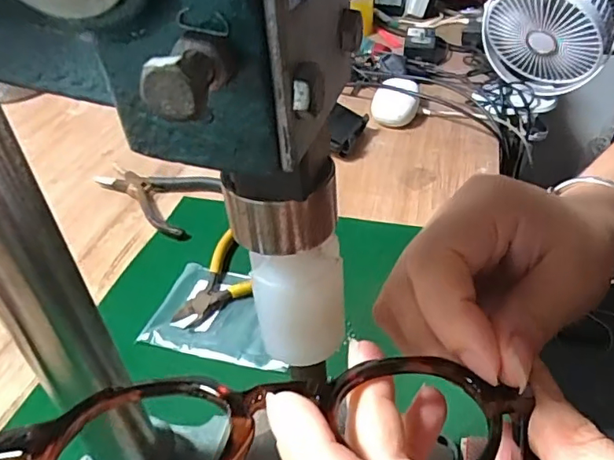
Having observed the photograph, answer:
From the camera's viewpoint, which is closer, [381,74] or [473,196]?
[473,196]

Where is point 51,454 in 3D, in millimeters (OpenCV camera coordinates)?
(-58, 52, 134)

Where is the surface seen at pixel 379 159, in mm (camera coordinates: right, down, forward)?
(84, -78, 563)

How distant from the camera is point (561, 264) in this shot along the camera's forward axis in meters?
0.162

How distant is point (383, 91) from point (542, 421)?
1.750 feet

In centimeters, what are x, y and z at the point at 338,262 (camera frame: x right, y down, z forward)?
(1.1, 1.0, 15.9)

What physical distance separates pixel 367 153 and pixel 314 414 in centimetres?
47.2

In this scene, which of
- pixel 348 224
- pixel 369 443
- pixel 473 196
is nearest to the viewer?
pixel 369 443

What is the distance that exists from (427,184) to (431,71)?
245mm

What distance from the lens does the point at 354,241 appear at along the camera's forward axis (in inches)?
18.29

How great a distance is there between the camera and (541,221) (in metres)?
0.164

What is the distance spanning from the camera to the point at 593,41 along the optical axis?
0.552 meters

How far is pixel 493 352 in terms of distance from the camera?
138mm

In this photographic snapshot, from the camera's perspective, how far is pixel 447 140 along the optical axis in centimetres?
59.1

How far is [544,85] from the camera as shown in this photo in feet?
2.088

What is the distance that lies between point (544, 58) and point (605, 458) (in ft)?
1.948

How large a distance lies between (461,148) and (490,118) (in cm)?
7.5

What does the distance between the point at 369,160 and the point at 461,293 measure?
43.3 cm

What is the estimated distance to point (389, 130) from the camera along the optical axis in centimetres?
60.9

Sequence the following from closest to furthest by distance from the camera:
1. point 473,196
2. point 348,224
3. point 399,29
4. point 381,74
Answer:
point 473,196
point 348,224
point 381,74
point 399,29

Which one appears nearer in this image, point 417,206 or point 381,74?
point 417,206

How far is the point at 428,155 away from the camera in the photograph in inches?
22.23
